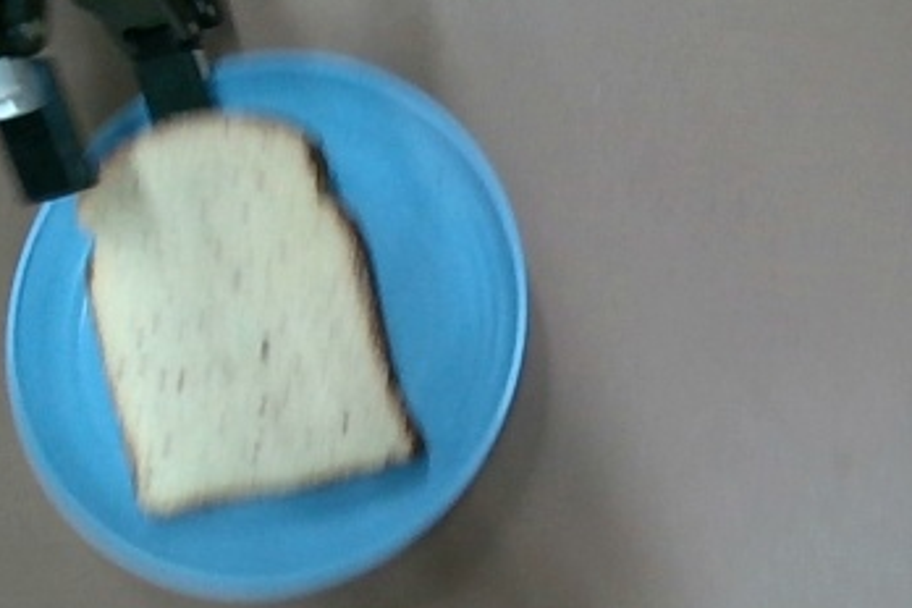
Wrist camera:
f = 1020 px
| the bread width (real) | 4.2 in. |
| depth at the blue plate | 14.9 in. |
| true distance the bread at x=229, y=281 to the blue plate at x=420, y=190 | 3.0 in. |
